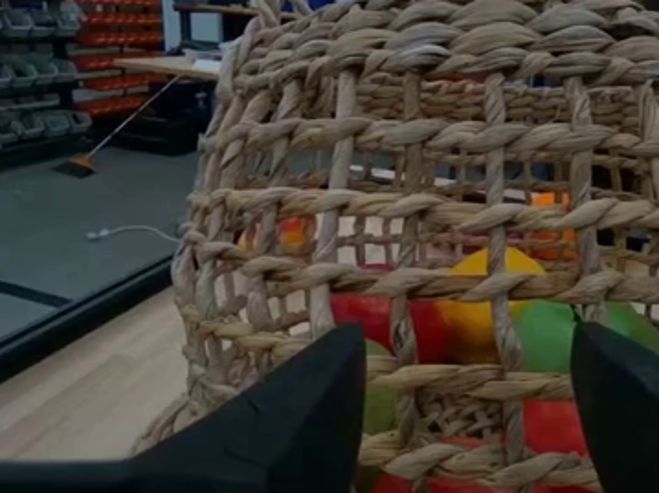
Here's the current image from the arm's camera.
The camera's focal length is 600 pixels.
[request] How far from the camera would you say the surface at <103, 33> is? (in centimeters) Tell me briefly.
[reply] The surface at <103, 33> is at a depth of 467.7 centimeters.
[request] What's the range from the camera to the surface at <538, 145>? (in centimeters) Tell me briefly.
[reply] The surface at <538, 145> is at a depth of 12.3 centimeters.
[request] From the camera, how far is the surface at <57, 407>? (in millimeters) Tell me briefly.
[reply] The camera sees the surface at <57, 407> at a depth of 392 millimeters.
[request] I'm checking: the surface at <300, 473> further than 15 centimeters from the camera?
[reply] No.
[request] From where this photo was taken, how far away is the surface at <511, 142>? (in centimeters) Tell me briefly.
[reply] The camera is separated from the surface at <511, 142> by 12.4 centimeters.
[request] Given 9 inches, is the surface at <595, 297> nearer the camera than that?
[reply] Yes.
